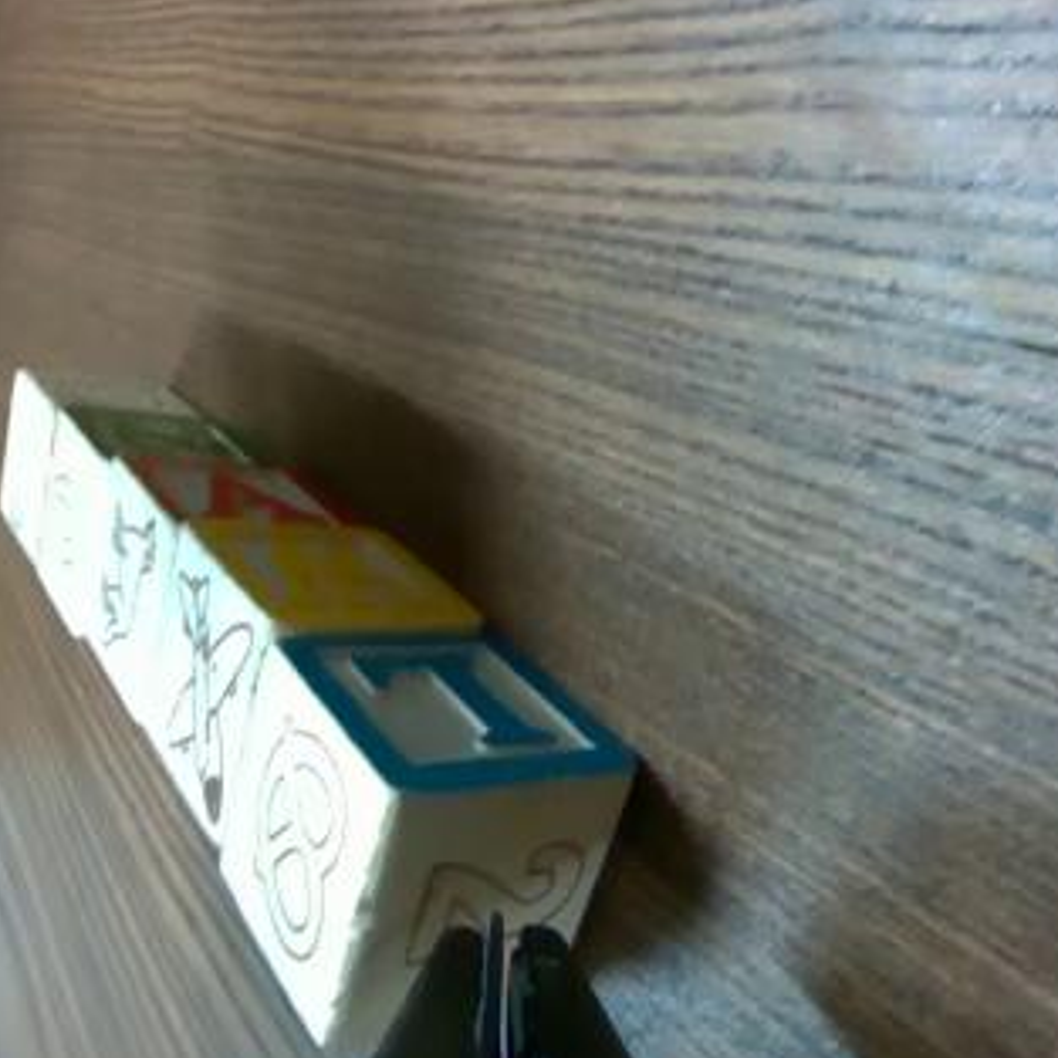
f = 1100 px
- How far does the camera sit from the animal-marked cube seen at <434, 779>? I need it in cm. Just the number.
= 9.9
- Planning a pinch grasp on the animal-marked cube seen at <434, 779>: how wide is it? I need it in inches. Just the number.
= 1.7
